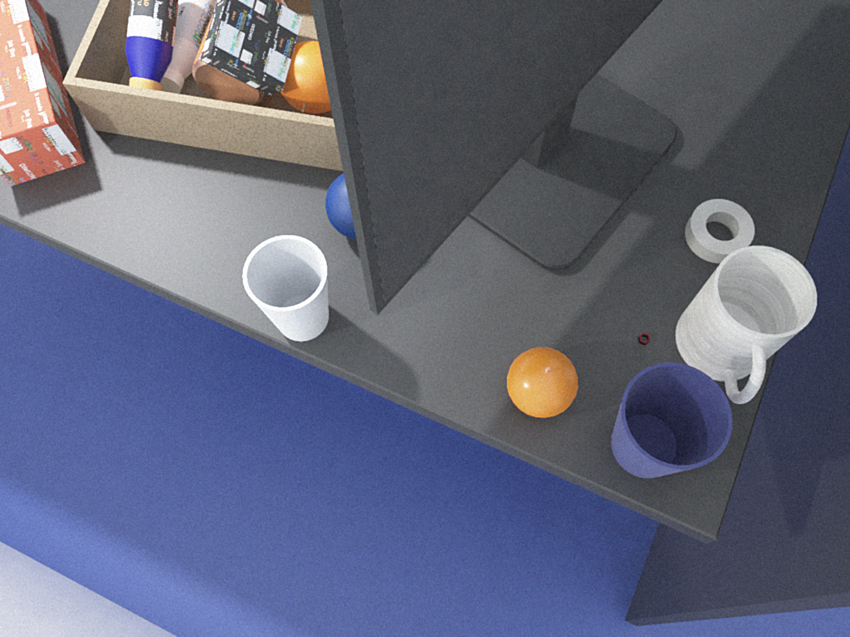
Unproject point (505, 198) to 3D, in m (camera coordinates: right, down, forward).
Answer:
(0.080, -0.119, 0.788)

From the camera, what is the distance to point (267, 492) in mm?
1393

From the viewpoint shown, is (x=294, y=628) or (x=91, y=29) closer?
(x=91, y=29)

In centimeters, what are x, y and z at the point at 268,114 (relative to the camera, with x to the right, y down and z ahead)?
(-14.8, -19.3, 75.1)

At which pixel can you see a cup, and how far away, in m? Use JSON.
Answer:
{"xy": [290, 284], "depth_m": 0.738}

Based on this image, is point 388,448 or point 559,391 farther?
point 388,448

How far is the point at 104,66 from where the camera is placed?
820 millimetres

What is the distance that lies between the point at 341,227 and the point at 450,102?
0.269 m

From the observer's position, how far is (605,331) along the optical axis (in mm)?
744

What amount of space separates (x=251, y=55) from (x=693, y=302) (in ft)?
1.527

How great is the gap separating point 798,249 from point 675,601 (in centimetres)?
52.6

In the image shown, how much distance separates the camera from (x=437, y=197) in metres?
0.584

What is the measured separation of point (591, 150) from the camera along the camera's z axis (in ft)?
2.653

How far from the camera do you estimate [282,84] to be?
0.769 metres

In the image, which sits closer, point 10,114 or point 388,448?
point 10,114

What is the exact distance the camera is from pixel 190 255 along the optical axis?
0.780 m

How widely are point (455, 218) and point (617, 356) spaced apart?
210mm

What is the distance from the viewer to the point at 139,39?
0.776 metres
